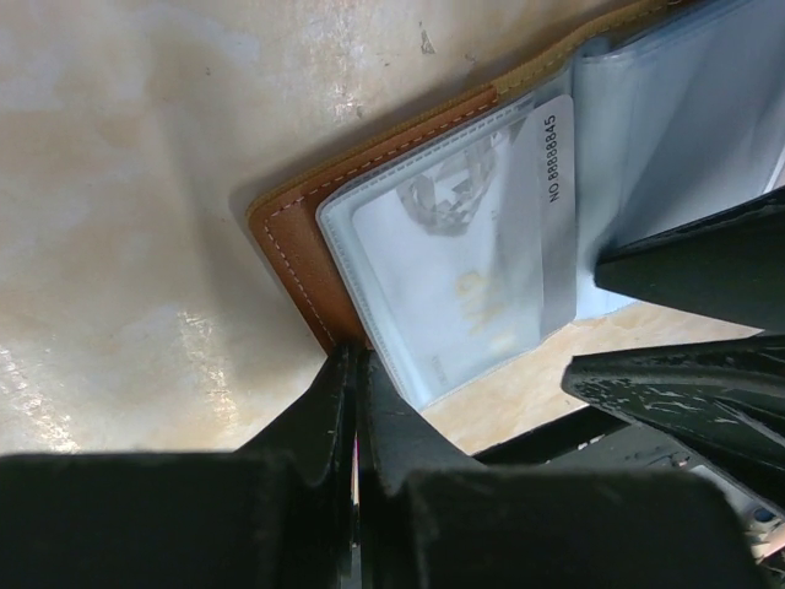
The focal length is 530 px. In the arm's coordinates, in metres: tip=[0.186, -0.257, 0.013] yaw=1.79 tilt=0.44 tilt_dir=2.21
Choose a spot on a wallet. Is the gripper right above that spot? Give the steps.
Wallet: at (433, 242)
Spot straight below the gripper: (345, 350)
Offset right in the picture: about 0.018 m
Offset up in the picture: about 0.040 m
Picture right, in the arm's axes = (cos(yaw), sin(yaw)) = (cos(1.79), sin(1.79)) = (-0.217, 0.976)
Picture up, in the arm's axes = (-sin(yaw), cos(yaw)) = (-0.976, -0.217)
Move = offset right * picture right + offset up * picture up = 0.018 * (-0.217, 0.976) + 0.040 * (-0.976, -0.217) = (-0.043, 0.009) m
Goal = tip + move = (0.186, -0.257) + (-0.043, 0.009) = (0.143, -0.248) m
Distance to move = sqrt((-0.043)^2 + 0.009^2) = 0.044 m
Lined up (within 0.02 m)? 0.044 >= 0.02, so no
